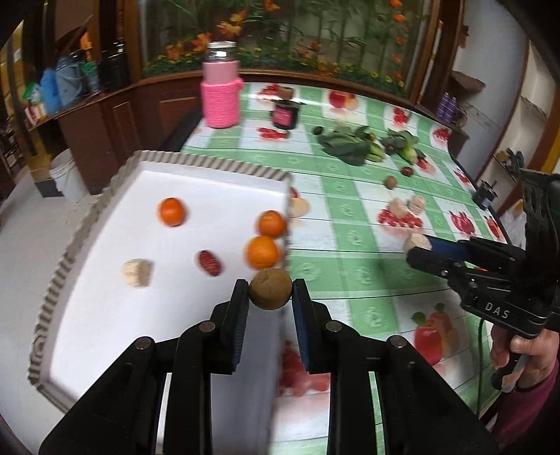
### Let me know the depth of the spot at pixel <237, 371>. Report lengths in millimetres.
about 150 mm

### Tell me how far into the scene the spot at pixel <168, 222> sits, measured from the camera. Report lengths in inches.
about 8.6 in

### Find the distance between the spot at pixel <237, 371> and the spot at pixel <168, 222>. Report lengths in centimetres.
about 16.5 cm

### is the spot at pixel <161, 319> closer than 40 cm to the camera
yep

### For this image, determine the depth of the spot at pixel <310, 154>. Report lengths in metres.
about 0.371 m

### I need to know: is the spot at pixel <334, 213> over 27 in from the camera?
nope

